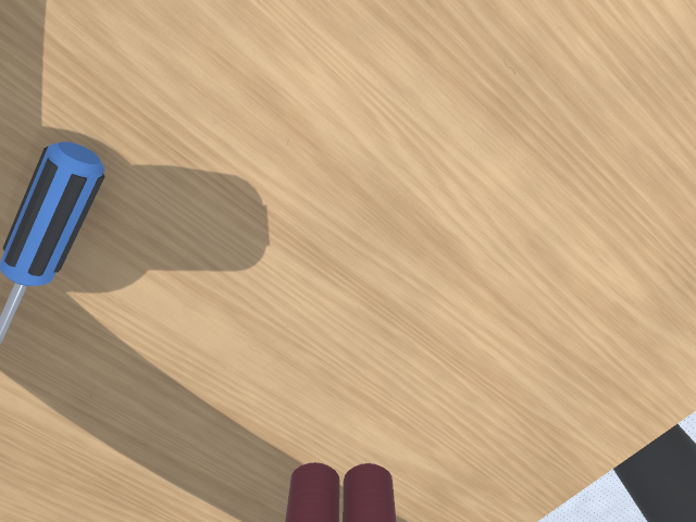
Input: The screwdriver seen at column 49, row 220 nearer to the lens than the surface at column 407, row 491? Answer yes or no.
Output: Yes
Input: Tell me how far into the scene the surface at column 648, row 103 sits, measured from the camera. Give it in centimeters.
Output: About 20.7 cm.
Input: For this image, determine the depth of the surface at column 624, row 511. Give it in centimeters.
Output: Approximately 145.0 cm.
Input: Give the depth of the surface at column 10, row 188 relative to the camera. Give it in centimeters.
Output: Depth: 22.0 cm.
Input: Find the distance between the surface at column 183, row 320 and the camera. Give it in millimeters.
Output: It's about 249 mm away.
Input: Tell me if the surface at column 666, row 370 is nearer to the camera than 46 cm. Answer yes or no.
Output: Yes
